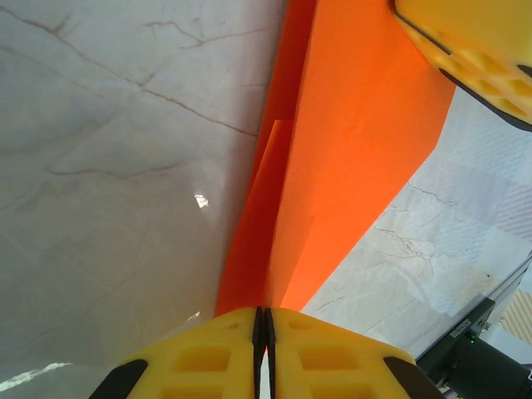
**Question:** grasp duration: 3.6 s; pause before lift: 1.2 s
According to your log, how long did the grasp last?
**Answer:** 3.6 s

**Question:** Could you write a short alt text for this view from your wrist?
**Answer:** Yellow gripper fingers meet at the edge of a folded bright orange sheet on a pale, veined surface.

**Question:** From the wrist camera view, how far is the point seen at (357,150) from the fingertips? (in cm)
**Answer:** The point seen at (357,150) is 6.2 centimetres away.

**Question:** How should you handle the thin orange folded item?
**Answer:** Grip it gently by the edge so it doesn't crease

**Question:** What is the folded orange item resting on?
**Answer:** A pale marbled surface with veins

